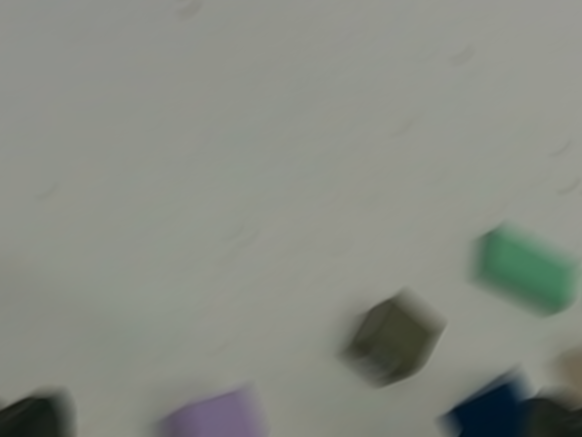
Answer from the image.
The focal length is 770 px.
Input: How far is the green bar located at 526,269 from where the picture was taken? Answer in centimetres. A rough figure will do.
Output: around 43 centimeters
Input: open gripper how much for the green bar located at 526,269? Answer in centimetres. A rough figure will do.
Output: around 3 centimeters
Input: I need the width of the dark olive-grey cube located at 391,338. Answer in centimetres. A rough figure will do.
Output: around 4 centimeters
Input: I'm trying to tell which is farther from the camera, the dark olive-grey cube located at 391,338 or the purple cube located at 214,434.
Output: the dark olive-grey cube
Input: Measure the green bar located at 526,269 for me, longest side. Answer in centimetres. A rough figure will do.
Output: around 6 centimeters
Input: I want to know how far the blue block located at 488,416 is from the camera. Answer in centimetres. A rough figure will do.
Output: around 39 centimeters
